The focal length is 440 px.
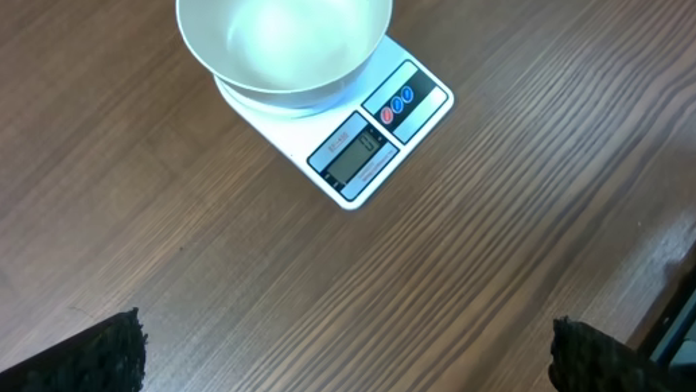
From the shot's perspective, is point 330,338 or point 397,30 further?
point 397,30

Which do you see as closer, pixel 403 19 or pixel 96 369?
pixel 96 369

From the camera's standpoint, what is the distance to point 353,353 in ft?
1.214

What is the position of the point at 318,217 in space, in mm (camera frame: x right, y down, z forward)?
(-27, 19, 396)

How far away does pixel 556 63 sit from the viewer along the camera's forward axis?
1.427ft

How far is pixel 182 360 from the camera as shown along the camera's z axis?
0.367 m

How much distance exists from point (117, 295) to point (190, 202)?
3.88 inches

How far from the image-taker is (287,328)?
0.374m

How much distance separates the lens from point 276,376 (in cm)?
36.5

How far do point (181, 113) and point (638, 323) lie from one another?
459 mm

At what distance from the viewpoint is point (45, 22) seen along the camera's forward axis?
0.441 meters

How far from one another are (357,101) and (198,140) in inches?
6.06

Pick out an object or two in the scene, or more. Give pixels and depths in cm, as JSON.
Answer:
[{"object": "bowl", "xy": [284, 14], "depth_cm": 39.8}]

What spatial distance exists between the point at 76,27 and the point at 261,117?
22.7 centimetres

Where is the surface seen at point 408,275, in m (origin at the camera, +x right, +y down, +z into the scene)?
(0.053, 0.070, 0.385)

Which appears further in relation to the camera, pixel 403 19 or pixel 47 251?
pixel 403 19

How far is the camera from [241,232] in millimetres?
393

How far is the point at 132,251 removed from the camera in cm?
38.8
